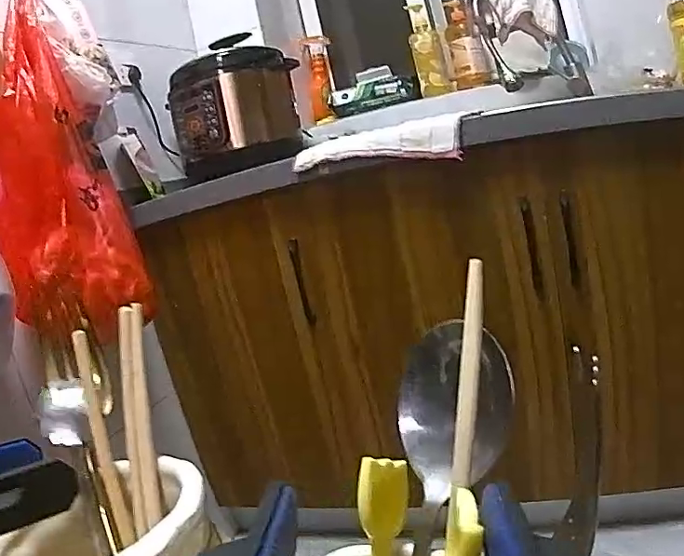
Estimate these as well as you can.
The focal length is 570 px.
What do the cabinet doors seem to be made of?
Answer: Brown wood or wood-look panels
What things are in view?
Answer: There is an electric cooker, a red plastic bag, bottles, a white cloth, wooden cabinets, chopsticks, a large metal spoon, yellow-handled utensils and blue-tipped gripper fingers.
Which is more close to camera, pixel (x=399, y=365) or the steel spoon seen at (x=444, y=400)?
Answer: steel spoon seen at (x=444, y=400)
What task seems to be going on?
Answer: The gripper seems to be picking up or putting away utensils in a holder.
